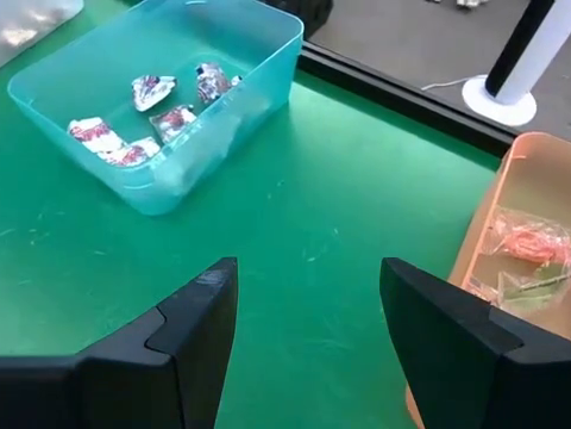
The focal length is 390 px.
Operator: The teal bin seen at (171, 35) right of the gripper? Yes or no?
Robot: no
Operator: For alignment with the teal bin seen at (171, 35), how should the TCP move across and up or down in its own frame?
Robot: left 10.9 cm, then up 8.3 cm
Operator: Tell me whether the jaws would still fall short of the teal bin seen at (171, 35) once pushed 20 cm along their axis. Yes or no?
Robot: yes
